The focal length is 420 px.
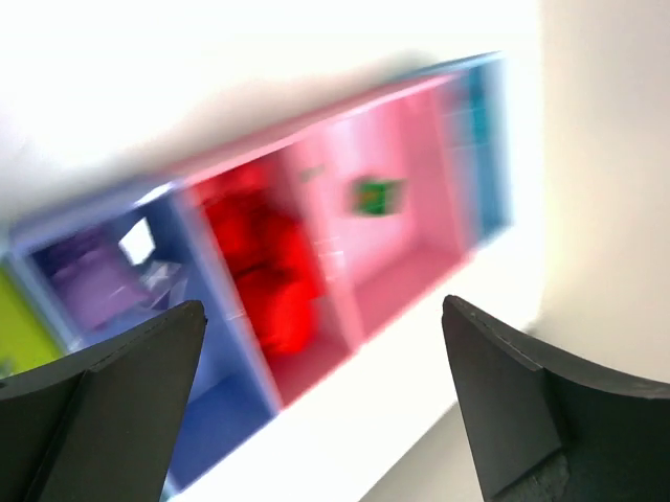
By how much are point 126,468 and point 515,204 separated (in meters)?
0.582

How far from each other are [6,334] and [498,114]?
0.410 m

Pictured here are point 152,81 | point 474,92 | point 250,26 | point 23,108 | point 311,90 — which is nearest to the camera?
point 23,108

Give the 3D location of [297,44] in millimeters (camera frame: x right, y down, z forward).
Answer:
(-30, -163, 320)

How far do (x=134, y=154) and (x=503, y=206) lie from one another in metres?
0.347

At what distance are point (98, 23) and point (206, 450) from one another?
0.267m

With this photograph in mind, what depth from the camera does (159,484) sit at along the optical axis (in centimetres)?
11.0

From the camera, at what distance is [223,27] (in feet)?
0.924

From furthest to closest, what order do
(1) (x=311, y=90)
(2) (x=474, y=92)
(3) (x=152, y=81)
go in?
(2) (x=474, y=92) > (1) (x=311, y=90) > (3) (x=152, y=81)

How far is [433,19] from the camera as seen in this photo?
41.0 cm

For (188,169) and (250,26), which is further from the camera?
(250,26)

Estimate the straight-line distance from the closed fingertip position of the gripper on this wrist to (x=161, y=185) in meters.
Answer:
0.115

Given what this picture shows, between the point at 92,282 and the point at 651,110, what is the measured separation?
53.0cm

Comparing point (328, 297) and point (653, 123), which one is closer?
point (328, 297)

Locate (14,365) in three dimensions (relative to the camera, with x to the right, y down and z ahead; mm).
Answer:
(-174, 60, 221)

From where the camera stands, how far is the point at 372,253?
40.6 centimetres

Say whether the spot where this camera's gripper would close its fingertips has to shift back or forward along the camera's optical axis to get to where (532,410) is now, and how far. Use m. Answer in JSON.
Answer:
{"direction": "back", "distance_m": 0.069}

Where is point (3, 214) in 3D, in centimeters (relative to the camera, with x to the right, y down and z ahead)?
(-18.3, -2.1, 22.5)

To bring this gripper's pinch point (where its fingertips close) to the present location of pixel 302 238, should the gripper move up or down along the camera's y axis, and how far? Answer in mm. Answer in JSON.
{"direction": "up", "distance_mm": 29}

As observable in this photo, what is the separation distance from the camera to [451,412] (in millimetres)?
614

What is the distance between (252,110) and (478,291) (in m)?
0.389

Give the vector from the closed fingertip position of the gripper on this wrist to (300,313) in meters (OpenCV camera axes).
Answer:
(-0.019, 0.021, 0.134)

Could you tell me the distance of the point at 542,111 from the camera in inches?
20.15

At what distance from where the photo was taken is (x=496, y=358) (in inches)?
3.85

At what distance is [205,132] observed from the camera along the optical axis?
287 millimetres

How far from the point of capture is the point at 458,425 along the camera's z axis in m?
0.599

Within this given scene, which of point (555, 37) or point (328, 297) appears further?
point (555, 37)
